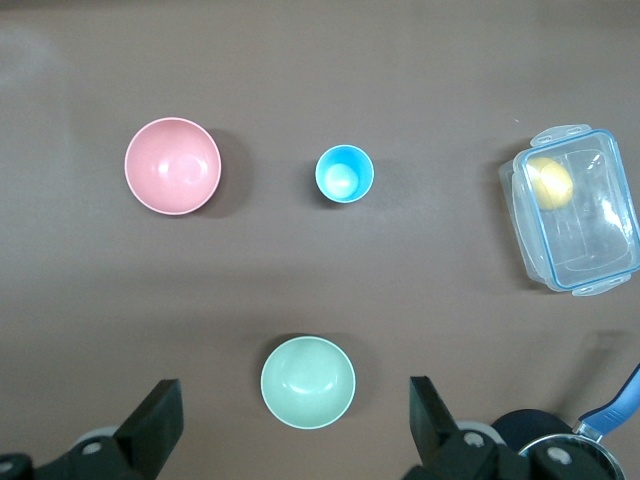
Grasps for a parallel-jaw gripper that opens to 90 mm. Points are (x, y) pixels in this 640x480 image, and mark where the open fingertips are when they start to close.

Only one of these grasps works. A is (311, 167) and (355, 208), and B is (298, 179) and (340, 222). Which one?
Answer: A

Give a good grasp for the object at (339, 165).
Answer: [[316, 161], [375, 174]]

